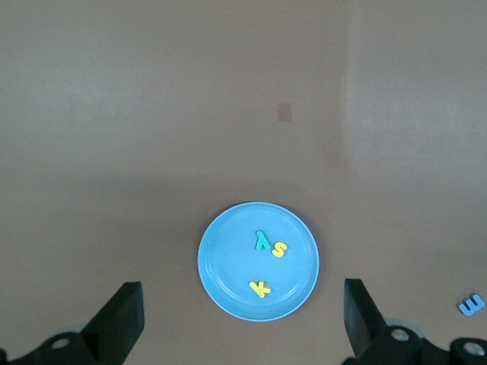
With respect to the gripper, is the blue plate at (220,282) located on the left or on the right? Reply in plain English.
Left, as far as I can tell.
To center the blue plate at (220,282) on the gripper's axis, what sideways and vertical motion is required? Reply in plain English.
Move 68 millimeters left and 181 millimeters down.
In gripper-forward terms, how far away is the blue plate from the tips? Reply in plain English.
The blue plate: 392 millimeters.
